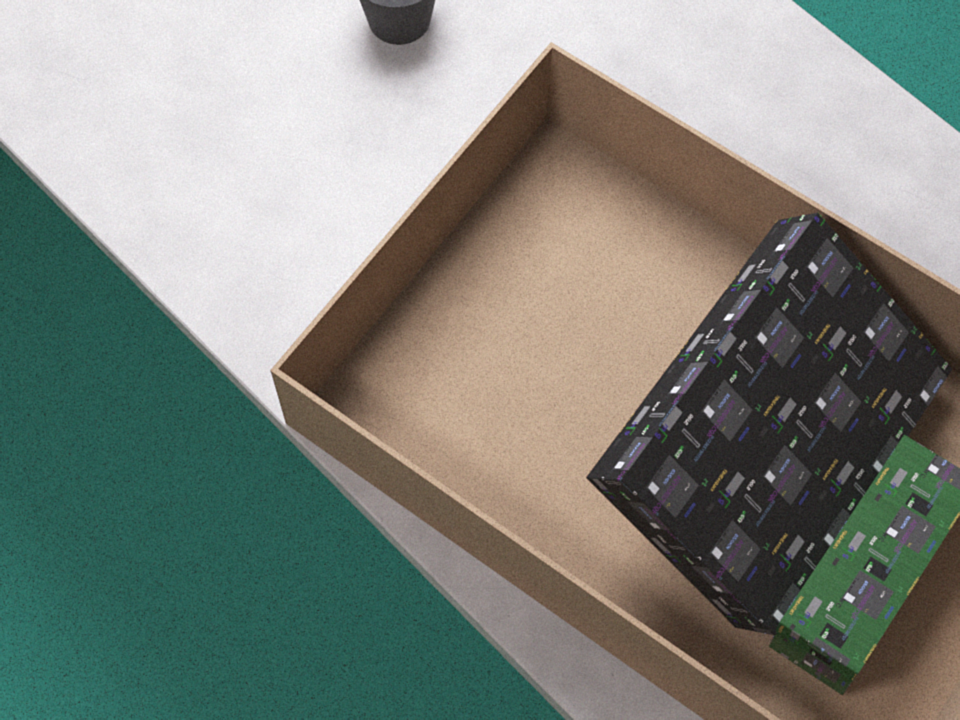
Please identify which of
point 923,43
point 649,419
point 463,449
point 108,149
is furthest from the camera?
point 923,43

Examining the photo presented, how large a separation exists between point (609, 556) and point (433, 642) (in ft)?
2.29

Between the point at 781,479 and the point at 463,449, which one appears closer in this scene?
the point at 781,479

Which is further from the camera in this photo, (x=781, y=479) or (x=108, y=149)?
(x=108, y=149)

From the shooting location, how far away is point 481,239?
4.873ft

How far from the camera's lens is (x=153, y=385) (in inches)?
84.71

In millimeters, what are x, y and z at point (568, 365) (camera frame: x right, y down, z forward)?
(80, 5, 1434)

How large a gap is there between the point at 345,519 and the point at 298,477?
3.39 inches

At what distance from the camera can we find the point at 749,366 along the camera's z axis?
4.226 ft

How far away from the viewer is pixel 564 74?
4.775ft

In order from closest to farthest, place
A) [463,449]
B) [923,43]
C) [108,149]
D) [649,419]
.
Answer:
[649,419]
[463,449]
[108,149]
[923,43]

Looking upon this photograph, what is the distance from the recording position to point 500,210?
1498 mm

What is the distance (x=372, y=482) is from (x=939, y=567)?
492 millimetres

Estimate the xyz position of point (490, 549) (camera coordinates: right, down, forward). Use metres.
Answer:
(0.009, 0.156, 1.312)

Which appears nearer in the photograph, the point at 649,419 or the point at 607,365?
the point at 649,419

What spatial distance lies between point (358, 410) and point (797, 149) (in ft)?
1.62

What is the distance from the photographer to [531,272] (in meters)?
1.47

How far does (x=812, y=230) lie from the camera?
52.04 inches

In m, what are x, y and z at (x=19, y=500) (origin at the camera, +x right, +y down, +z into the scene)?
(-0.603, 0.184, 2.085)

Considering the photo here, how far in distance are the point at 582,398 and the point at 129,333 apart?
95.4 centimetres

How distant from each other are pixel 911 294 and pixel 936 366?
0.216 ft

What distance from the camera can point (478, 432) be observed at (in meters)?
1.41

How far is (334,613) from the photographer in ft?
6.65
